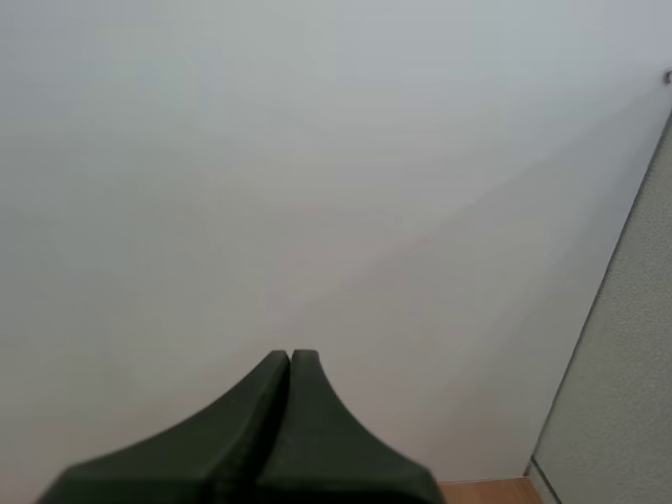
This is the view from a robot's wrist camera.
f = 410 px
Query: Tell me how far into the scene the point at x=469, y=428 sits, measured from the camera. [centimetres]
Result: 60.8
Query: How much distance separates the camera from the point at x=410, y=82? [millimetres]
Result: 370
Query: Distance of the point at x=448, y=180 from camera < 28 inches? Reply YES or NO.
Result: YES
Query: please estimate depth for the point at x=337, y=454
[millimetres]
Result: 60
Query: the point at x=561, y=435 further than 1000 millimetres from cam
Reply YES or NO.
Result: NO
